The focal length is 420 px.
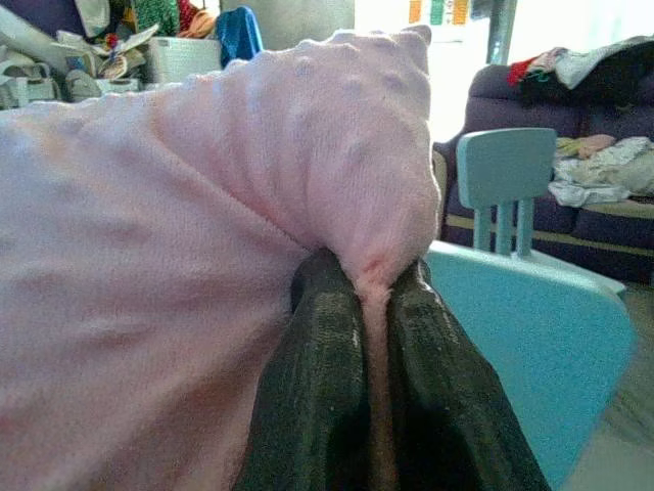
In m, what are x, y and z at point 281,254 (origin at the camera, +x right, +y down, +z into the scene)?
(-0.011, 0.003, 0.104)

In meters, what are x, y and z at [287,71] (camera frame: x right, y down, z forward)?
(-0.010, -0.046, 0.113)

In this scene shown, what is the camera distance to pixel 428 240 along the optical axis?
8.2cm

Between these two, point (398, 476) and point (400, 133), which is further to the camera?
point (400, 133)

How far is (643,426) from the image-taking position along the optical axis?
968 millimetres

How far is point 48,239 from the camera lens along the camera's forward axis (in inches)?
3.92

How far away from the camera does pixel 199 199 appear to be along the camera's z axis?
0.107m

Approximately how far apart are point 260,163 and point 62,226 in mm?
50

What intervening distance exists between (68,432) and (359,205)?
7.1 centimetres

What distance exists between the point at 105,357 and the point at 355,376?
0.057m

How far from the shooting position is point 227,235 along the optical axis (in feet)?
0.341

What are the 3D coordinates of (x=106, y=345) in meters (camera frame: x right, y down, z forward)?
(-0.046, 0.022, 0.087)

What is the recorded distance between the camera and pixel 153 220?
10.3cm

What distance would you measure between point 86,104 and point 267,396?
12.1 cm

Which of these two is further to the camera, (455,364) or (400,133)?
(400,133)

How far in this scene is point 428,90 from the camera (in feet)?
0.379

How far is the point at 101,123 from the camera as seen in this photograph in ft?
0.402

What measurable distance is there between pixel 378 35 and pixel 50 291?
4.32 inches

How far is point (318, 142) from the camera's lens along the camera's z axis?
0.325 ft

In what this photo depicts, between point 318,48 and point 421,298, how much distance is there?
8.0cm

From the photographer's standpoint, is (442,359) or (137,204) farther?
(137,204)
